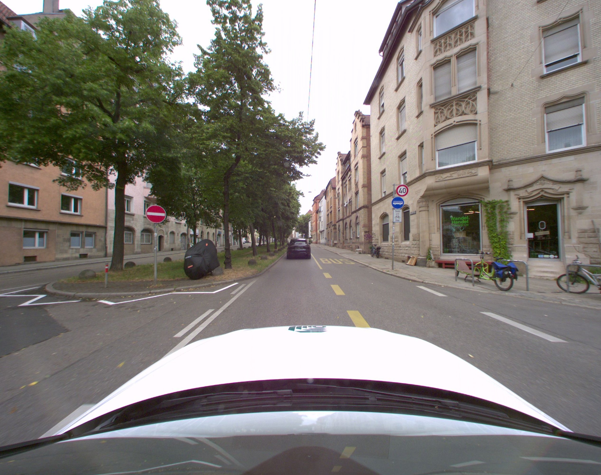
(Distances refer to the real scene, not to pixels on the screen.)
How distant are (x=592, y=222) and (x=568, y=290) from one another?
14.5 ft

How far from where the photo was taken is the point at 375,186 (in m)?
20.1

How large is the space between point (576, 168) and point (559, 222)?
2180 mm

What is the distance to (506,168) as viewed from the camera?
10444 millimetres

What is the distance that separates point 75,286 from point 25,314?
351 cm

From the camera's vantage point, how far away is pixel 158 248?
30.1m

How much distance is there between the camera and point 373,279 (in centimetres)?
886

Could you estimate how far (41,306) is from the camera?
5.83 metres

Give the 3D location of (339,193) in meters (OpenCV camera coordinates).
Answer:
(6.69, -7.46, 39.40)

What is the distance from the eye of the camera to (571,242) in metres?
9.09

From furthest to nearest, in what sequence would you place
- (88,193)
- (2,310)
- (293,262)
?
1. (88,193)
2. (293,262)
3. (2,310)

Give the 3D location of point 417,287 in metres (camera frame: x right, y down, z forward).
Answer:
(3.97, 1.66, 7.70)

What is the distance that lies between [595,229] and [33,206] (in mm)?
31018

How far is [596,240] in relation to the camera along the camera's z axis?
865 centimetres

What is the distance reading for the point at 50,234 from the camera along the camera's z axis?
17.3 meters

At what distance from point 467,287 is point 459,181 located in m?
6.00

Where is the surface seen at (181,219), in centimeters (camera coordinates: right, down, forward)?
(-772, -116, 1518)

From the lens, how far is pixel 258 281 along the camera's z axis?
28.2 ft

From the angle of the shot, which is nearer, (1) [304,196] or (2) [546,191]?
(2) [546,191]

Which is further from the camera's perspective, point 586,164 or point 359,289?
point 586,164

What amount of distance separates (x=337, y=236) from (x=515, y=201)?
3050 centimetres

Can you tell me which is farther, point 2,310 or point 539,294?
point 539,294

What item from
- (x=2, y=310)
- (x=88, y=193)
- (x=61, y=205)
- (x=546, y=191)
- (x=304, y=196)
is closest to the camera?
(x=2, y=310)
